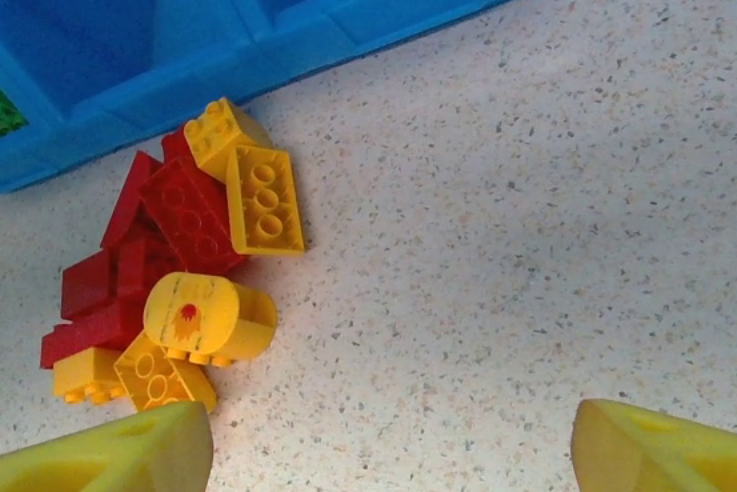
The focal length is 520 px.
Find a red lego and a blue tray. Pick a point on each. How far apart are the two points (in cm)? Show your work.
Red lego: pixel (184, 200), depth ≈ 28.1 cm
Blue tray: pixel (112, 20), depth ≈ 36.8 cm
Gap in the image plane ≈ 15.9 cm
Depth gap = 36.8 − 28.1 = 8.7 cm
Straight-line distance = √(gap in the image plane² + depth gap²) = √(15.9² + 8.7²) = 18.1 cm
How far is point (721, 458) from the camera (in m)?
0.070
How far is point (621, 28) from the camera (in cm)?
24.4
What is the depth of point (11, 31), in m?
0.296
